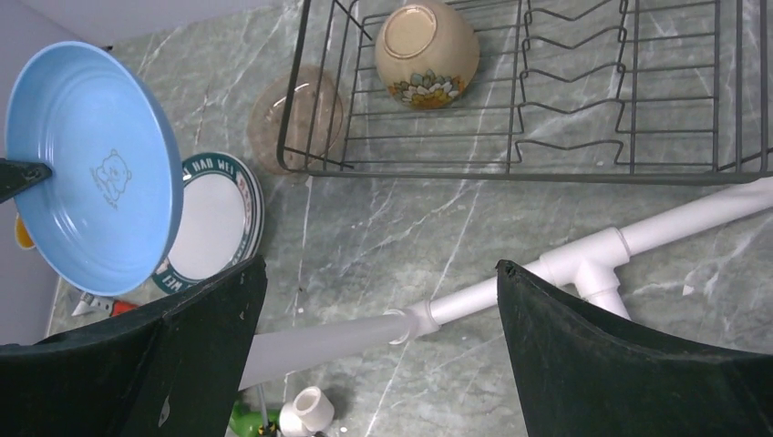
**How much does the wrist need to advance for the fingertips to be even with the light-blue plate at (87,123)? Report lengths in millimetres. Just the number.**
191

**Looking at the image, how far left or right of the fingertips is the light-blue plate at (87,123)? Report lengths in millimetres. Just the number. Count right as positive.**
-255

